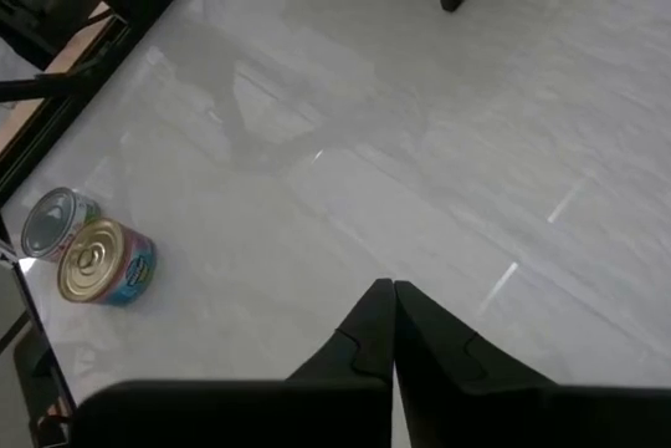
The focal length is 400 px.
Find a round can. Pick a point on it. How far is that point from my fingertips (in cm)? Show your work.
Where the fingertips would meet: pixel (396, 294), depth ≈ 10.9 cm
Round can: pixel (106, 266), depth ≈ 37.8 cm
Forward = object depth - fingertip depth = 37.8 - 10.9 = 26.9 cm
Right of the fingertips ≈ -24.9 cm
Down from the fingertips ≈ 2.0 cm
Straight-line distance = √(forward² + right² + down²) = √(26.9² + (-24.9)² + 2.0²) = 36.7 cm
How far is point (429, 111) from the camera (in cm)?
34.6
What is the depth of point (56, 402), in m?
0.398
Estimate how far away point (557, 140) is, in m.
0.295
